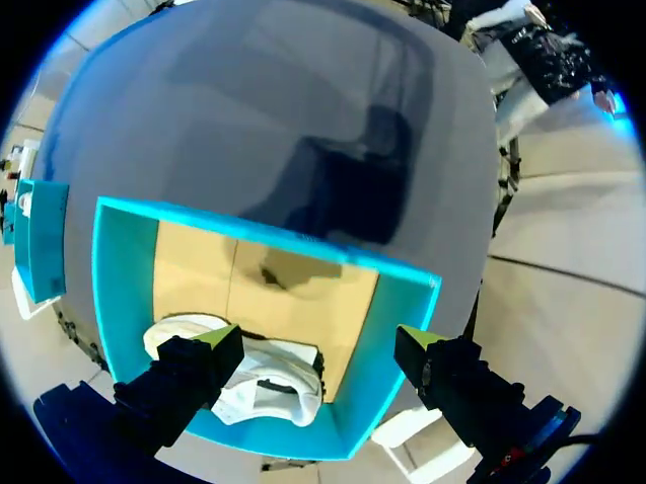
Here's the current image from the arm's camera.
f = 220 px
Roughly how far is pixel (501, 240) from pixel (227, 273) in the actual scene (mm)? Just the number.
1424
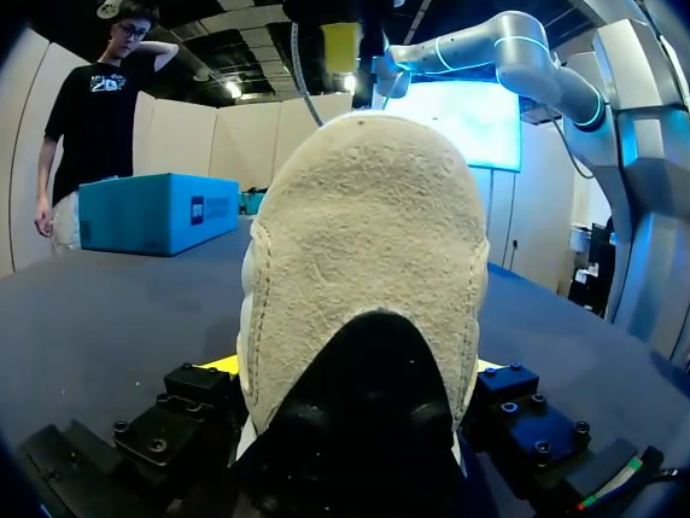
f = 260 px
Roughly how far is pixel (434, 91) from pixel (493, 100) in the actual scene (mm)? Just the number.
443
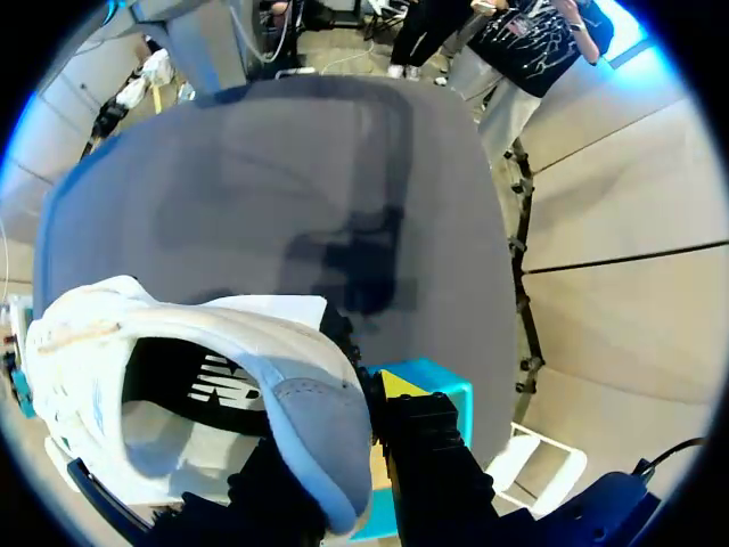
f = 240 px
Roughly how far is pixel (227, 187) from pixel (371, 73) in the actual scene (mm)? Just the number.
1644
